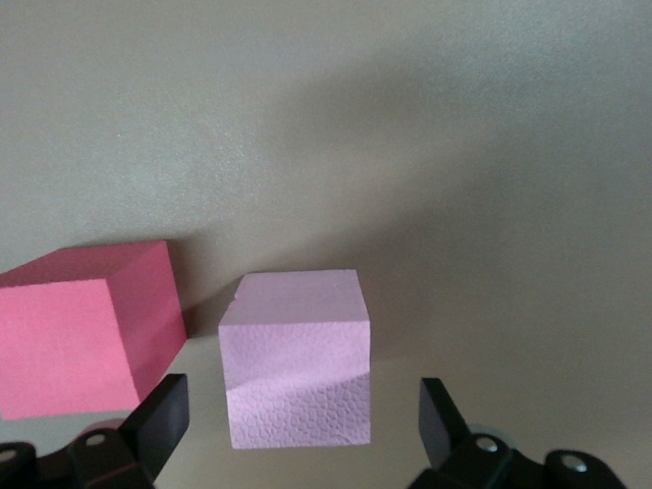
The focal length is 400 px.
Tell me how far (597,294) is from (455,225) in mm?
93

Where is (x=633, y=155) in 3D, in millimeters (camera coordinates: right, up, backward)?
(156, 48, -201)

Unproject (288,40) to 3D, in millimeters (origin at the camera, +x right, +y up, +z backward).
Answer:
(-19, 98, -184)

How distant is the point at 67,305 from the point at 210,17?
5.53 inches

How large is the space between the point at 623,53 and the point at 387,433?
24.0cm

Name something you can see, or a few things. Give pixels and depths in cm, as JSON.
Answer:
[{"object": "pink block", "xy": [296, 371], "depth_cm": 16.2}, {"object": "red block", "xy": [87, 330], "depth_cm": 15.7}]

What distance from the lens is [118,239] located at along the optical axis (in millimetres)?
208

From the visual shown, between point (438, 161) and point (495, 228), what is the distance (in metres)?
0.048

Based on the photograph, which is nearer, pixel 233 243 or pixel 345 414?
pixel 345 414

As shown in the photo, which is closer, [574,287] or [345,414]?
[345,414]

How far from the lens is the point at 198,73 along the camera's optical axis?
0.187 meters

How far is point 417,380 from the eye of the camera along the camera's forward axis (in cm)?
23.4

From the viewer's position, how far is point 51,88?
18.8cm

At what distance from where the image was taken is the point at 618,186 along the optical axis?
0.205 metres

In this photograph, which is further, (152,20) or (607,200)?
(607,200)

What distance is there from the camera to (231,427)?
0.168 metres

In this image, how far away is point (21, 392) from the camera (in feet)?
0.537

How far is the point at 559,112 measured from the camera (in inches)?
7.66
